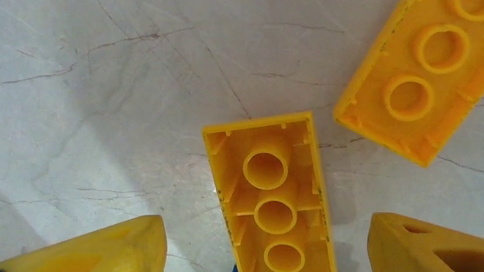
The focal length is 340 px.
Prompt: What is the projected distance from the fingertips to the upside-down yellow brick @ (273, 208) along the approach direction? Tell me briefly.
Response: Close to 0.014 m.

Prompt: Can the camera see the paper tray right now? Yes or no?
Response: No

